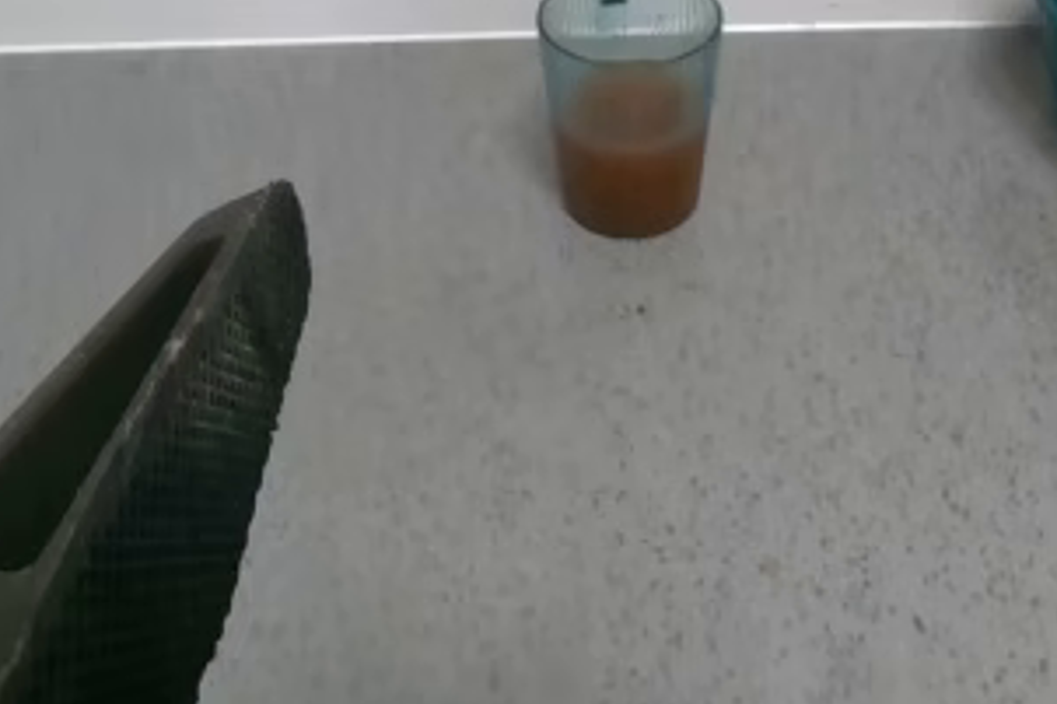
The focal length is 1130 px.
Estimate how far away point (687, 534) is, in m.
0.445
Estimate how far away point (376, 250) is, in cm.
56.2
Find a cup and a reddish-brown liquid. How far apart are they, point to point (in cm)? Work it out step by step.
Cup: pixel (628, 19), depth ≈ 55.6 cm
Reddish-brown liquid: pixel (635, 120), depth ≈ 50.7 cm
Gap across the image ≈ 5.7 cm
Depth gap = 55.6 - 50.7 = 4.9 cm
Total distance = √(gap across the image² + depth gap²) = √(5.7² + 4.9²) = 7.5 cm
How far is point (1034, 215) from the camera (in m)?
0.575
